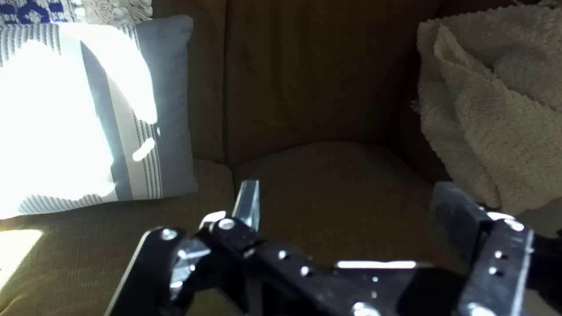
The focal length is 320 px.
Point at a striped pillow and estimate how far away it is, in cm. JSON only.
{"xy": [172, 105], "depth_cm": 52.2}
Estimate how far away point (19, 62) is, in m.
0.406
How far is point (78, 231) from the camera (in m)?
0.679
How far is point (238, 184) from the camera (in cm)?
88.4
